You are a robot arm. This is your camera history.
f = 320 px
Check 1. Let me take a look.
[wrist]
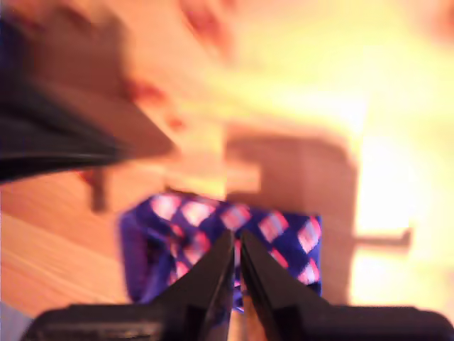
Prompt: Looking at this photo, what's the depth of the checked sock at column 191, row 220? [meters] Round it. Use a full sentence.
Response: The depth at the checked sock at column 191, row 220 is 0.23 metres.

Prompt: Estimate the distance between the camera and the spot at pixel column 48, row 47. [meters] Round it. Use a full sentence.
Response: The spot at pixel column 48, row 47 lies at roughly 0.31 metres from the camera.

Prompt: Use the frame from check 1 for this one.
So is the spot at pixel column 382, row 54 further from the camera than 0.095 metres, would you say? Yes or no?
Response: yes

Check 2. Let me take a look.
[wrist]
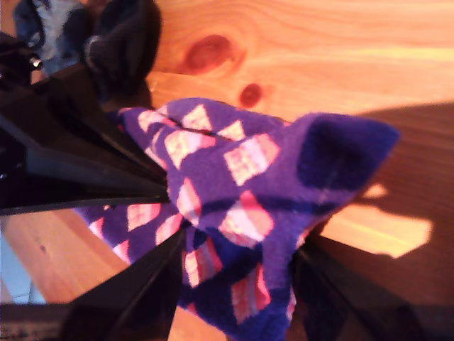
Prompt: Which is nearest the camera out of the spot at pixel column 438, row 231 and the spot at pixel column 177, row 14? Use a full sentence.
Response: Of the spot at pixel column 438, row 231 and the spot at pixel column 177, row 14, the one in front from the camera's view is the spot at pixel column 438, row 231.

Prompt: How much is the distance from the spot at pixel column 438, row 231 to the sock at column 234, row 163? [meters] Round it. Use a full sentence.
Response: In the real scene, the spot at pixel column 438, row 231 and the sock at column 234, row 163 are separated by 0.07 metres, point to point.

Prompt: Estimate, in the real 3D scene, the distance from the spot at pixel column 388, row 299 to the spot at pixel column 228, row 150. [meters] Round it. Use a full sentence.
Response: Measured point to point, the spot at pixel column 388, row 299 and the spot at pixel column 228, row 150 are 0.07 metres apart.

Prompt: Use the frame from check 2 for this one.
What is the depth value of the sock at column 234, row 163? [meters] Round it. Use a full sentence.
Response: Relative to the camera, the sock at column 234, row 163 sits at a depth of 0.12 metres.

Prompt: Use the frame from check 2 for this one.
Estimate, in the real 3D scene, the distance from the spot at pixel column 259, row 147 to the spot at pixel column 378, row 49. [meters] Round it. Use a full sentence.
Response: The 3D distance between the spot at pixel column 259, row 147 and the spot at pixel column 378, row 49 comes to 0.05 metres.

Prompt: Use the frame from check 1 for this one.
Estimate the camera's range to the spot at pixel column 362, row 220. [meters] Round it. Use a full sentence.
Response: Relative to the camera, the spot at pixel column 362, row 220 sits at a depth of 0.24 metres.

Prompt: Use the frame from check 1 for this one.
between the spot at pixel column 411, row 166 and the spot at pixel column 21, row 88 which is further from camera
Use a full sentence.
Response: Between the spot at pixel column 411, row 166 and the spot at pixel column 21, row 88, the one lying at greater depth is the spot at pixel column 411, row 166.

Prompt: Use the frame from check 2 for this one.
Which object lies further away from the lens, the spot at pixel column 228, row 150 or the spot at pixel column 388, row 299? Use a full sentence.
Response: Of the pair the spot at pixel column 228, row 150 and the spot at pixel column 388, row 299, the one farther out is the spot at pixel column 228, row 150.

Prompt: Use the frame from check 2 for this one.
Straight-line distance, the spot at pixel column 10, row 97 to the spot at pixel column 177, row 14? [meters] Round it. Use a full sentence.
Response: The spot at pixel column 10, row 97 and the spot at pixel column 177, row 14 sit about 0.10 metres from each other.

